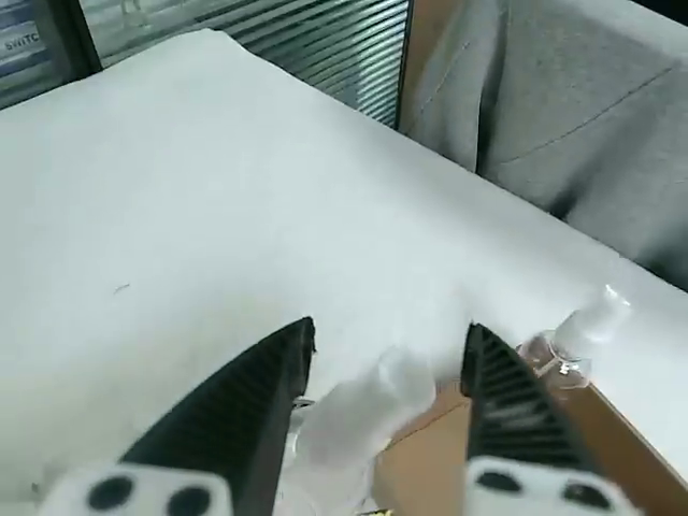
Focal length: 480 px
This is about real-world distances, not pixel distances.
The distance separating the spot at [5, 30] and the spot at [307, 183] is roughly 379 mm.
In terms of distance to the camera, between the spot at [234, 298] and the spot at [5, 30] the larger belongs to the spot at [5, 30].
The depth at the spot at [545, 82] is 419 mm.
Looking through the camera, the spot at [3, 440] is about 330 mm away.
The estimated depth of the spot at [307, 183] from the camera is 507 mm.
